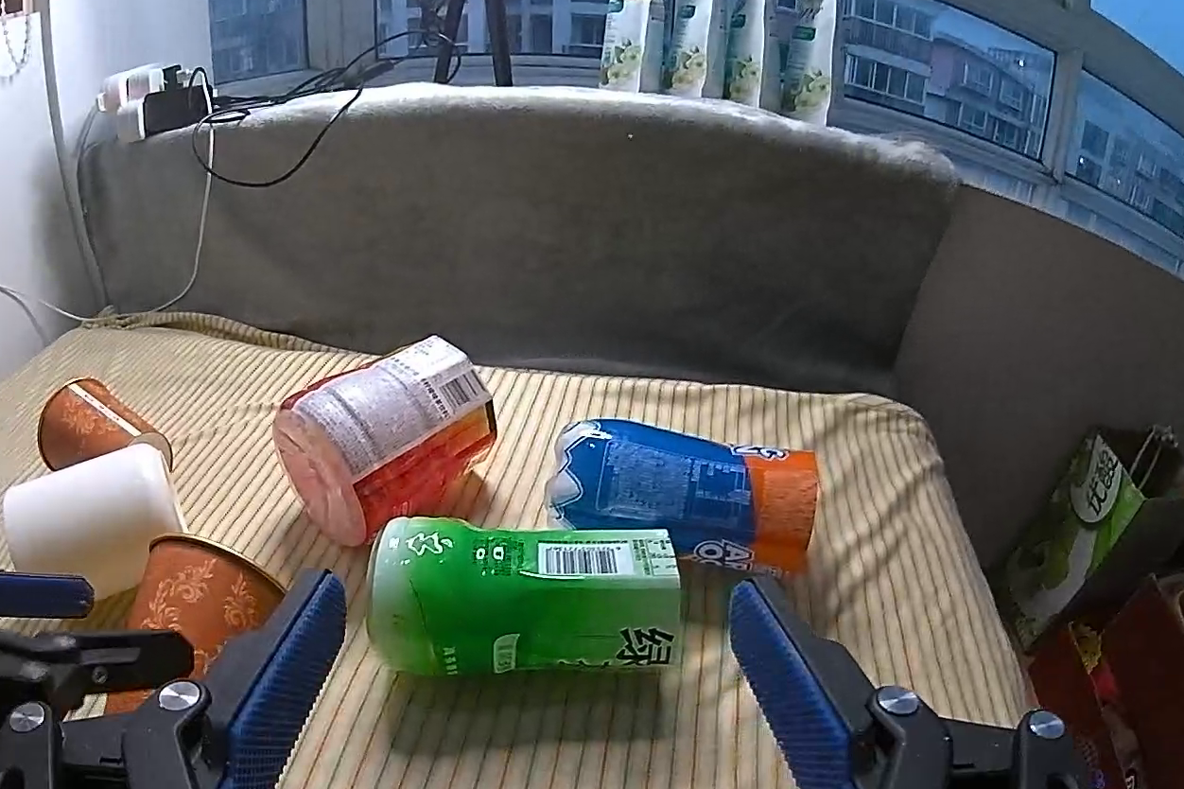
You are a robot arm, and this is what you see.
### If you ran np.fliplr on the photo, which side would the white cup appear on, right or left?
right

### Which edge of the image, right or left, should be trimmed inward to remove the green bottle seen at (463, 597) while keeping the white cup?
right

